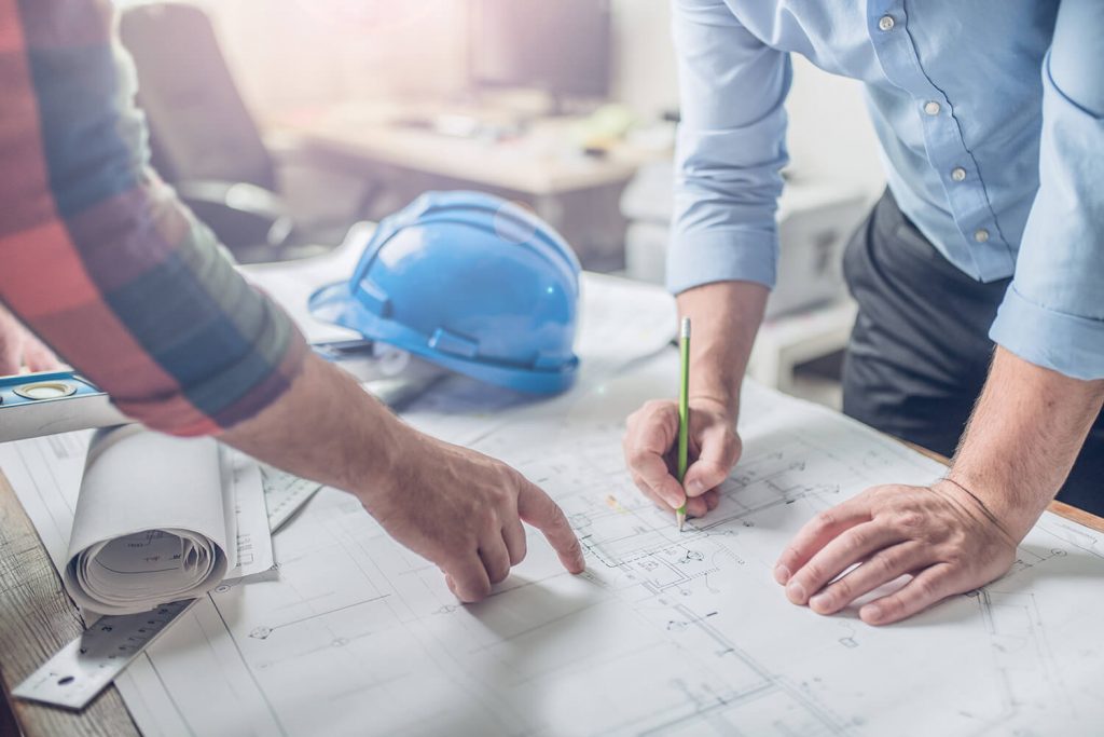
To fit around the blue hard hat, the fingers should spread 205 mm.
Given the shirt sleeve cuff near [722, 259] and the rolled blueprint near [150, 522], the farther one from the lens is the shirt sleeve cuff.
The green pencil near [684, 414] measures 7 mm across.
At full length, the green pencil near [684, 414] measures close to 171 mm.
